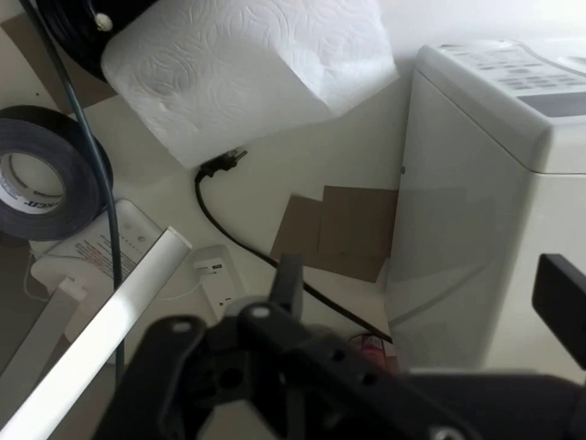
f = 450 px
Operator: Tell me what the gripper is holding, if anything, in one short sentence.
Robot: The gripper doesn't appear to be holding anything.
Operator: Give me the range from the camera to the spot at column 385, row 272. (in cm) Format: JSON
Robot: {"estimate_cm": 65.2}
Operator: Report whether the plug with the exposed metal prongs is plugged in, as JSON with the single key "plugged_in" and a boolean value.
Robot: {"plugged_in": false}
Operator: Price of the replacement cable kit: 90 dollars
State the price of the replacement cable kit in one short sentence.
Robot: The replacement cable kit costs 90 dollars.
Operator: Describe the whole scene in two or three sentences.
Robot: A cluttered pale surface holds a large white appliance on the right, a patterned white paper towel at the top and a roll of dark tape on the left. Dark cables, brown pieces that look like cardboard, a white outlet strip and a long white bar lie around them. Black parts of the gripper are visible along the bottom and right edges.
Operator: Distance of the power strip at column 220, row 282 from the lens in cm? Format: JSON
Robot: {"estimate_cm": 63.4}
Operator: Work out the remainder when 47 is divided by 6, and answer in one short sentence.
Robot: The remainder is 5.
